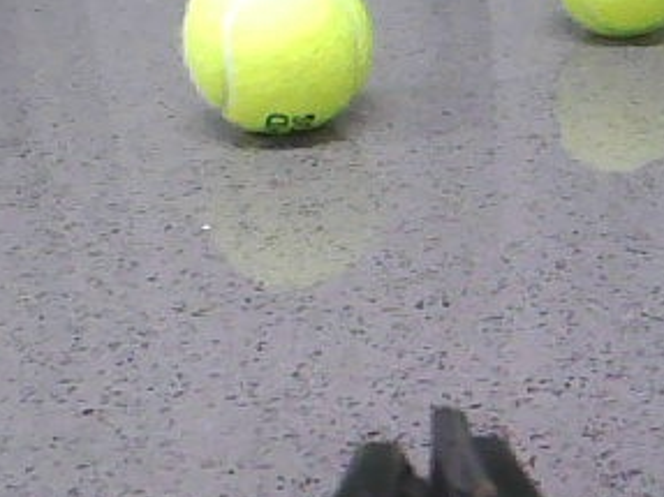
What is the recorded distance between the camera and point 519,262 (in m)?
0.322

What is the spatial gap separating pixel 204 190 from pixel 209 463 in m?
0.156

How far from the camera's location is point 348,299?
311 millimetres

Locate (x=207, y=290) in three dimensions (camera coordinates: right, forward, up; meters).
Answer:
(-0.035, 0.324, -0.012)

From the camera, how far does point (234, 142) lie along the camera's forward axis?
1.409 feet

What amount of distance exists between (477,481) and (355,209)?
262 millimetres

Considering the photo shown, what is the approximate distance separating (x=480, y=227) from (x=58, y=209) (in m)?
0.141

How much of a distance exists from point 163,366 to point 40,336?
4.0 centimetres

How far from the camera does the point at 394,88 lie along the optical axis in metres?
0.471

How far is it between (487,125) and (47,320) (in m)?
0.186

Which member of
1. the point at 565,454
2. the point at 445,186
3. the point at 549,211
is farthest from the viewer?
the point at 445,186

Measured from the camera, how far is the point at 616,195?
35.9cm

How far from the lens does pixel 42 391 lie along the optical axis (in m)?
0.282

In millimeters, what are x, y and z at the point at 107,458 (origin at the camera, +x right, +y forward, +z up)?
(-49, 254, -46)

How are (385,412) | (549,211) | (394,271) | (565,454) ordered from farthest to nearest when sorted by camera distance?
(549,211) → (394,271) → (385,412) → (565,454)

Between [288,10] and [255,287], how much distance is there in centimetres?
11.8

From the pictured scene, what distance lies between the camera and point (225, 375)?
281 mm

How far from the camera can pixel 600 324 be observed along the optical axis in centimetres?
28.6

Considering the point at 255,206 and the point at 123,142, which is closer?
the point at 255,206

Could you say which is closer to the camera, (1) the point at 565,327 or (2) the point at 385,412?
(2) the point at 385,412

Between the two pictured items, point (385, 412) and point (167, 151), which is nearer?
point (385, 412)

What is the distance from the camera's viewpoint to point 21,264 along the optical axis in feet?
1.142

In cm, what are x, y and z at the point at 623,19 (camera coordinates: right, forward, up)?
(12.8, 49.2, 10.1)
